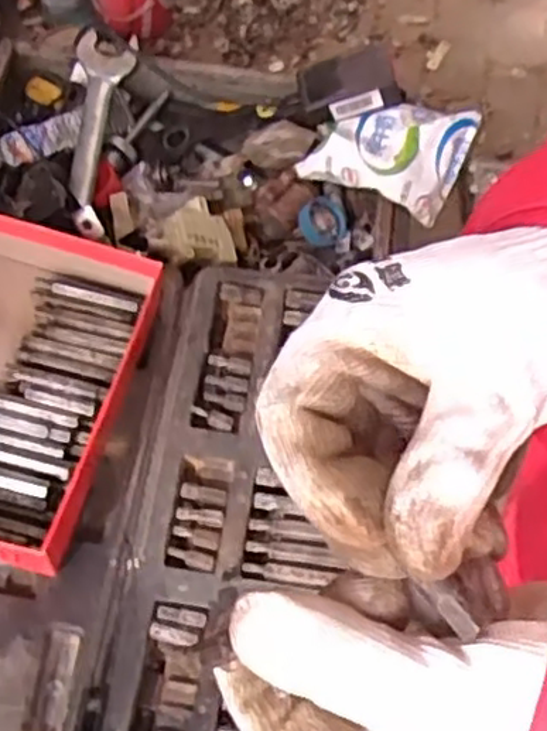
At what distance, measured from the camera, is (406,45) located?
5.455 ft

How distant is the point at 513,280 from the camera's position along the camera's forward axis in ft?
0.860

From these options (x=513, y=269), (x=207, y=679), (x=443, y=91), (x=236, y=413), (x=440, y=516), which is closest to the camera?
(x=440, y=516)

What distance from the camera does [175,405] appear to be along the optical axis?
58.0 cm

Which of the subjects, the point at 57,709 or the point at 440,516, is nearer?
the point at 440,516

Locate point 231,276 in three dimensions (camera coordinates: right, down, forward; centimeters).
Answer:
(-2.9, -6.2, 61.2)

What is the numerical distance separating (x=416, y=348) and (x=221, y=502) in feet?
1.035

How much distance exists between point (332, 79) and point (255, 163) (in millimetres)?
985

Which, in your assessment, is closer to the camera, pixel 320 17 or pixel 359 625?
pixel 359 625

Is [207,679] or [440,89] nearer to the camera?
[207,679]

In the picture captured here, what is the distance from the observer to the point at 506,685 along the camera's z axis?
9.00 inches

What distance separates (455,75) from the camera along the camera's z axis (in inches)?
65.19

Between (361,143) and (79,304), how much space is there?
25.9 centimetres

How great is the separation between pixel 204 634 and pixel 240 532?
6.2 centimetres

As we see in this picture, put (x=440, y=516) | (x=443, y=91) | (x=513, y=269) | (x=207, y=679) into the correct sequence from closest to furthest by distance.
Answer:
(x=440, y=516) → (x=513, y=269) → (x=207, y=679) → (x=443, y=91)

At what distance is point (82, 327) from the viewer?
0.592 metres

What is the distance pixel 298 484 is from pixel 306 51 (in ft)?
4.916

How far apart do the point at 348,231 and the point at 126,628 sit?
0.351 meters

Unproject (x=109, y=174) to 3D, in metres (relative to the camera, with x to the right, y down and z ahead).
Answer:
(-0.133, -0.155, 0.705)

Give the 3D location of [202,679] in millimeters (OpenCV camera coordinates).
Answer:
(-40, 177, 516)

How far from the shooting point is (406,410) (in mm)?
285

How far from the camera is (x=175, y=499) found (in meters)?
0.552

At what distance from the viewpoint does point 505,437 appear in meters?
0.243
